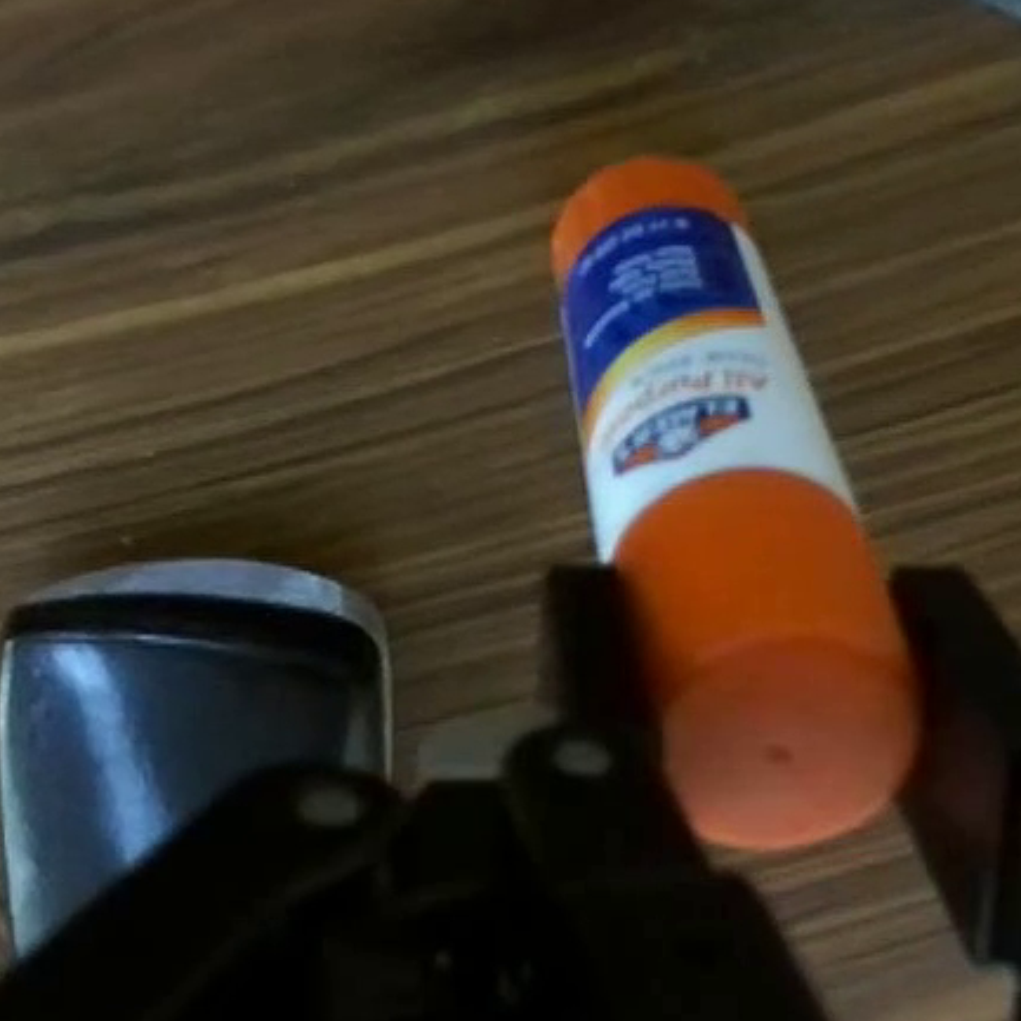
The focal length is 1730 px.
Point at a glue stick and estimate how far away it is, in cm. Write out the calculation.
Location: (713, 477)
Endpoints: (597, 539), (838, 465)
Size in the image = √((838 - 597)² + (539 - 465)²) = 252 px
Real size ≈ 2.5 cm
Depth = focal length · real size / size in the image = 1730 · 2.5 / 252 = 17.2 cm
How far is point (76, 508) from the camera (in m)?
0.27
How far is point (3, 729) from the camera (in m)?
0.27
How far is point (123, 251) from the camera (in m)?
0.25
